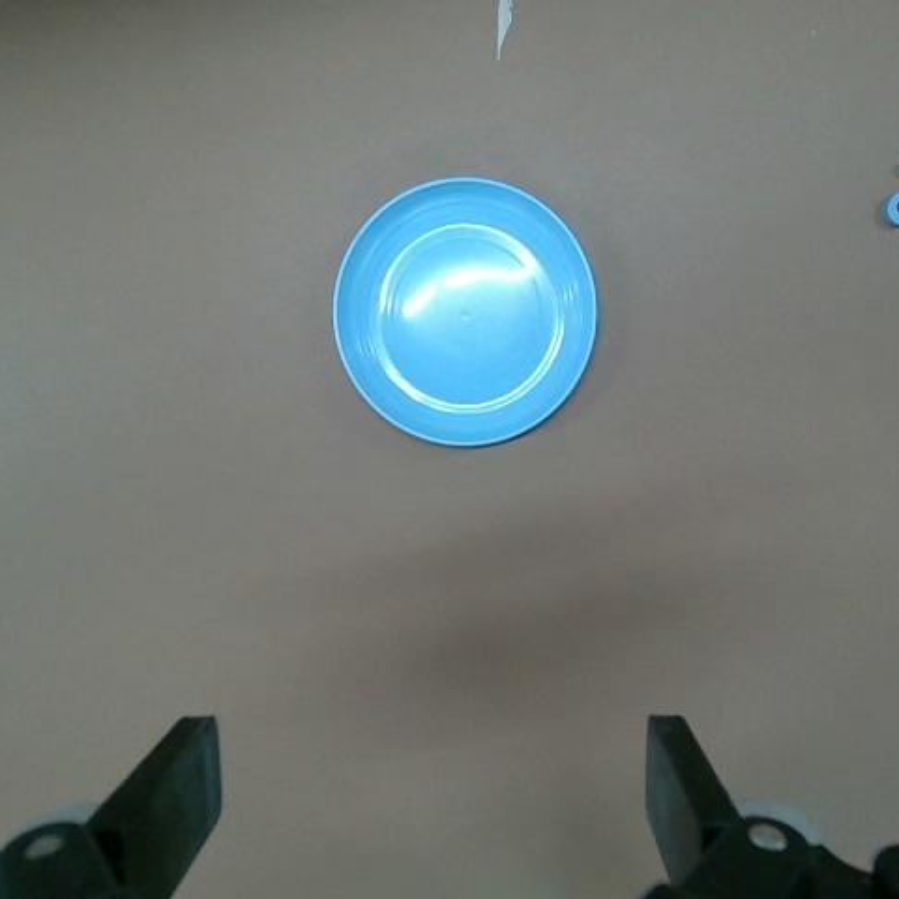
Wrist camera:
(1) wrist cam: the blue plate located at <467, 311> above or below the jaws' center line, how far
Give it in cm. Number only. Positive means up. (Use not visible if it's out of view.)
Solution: 13.9
